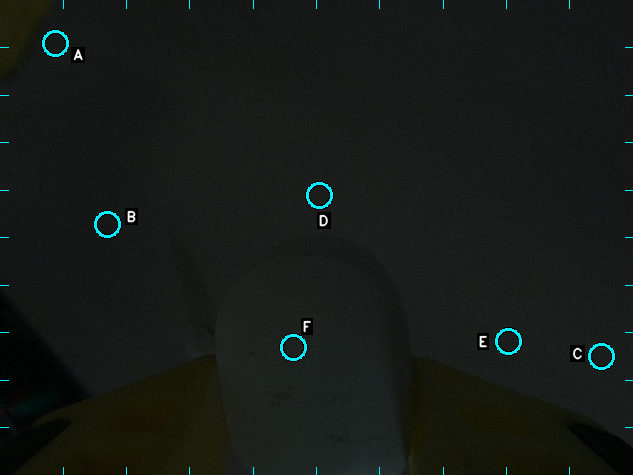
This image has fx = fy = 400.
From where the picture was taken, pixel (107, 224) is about 25.2 cm away.
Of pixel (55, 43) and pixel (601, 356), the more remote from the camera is pixel (55, 43).
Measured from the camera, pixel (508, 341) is 14.1 cm away.
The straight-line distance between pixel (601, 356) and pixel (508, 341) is 2.7 cm.
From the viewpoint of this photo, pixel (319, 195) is 17.3 cm away.
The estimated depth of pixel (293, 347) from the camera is 7.8 cm.
